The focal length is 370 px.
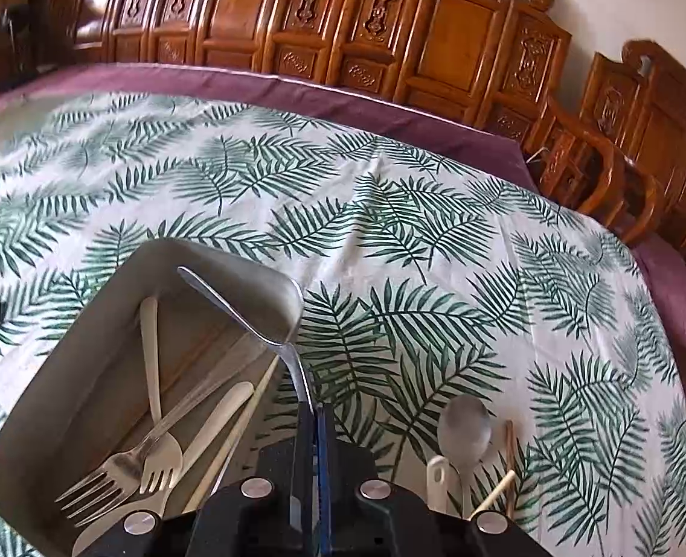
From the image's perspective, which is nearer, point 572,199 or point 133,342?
point 133,342

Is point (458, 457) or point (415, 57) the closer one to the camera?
point (458, 457)

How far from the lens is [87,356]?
188 millimetres

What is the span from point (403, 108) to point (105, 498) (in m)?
1.110

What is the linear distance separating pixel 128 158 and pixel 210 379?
1.091 feet

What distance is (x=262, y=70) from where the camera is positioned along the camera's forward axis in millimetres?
1089

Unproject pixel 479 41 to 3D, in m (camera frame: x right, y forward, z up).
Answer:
(0.425, 0.919, 0.737)

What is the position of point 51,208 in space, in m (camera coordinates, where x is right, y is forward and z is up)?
(-0.313, 0.309, 0.088)

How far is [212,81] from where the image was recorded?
3.108 feet

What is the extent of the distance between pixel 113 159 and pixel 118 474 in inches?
15.14

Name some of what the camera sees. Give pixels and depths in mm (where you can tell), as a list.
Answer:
- metal tray [87, 339]: 186 mm
- metal fork [118, 475]: 164 mm
- leaf-print cloth [438, 254]: 368 mm
- metal spoon [298, 374]
- chopstick [232, 436]: 198 mm
- pale fork [163, 463]: 177 mm

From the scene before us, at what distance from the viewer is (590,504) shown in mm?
209

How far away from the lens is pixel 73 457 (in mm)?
163

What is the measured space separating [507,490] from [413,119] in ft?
3.144

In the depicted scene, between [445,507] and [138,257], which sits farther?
[138,257]

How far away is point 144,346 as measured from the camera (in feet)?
0.727

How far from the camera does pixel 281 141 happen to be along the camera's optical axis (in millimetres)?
474

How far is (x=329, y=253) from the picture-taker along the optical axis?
334 millimetres
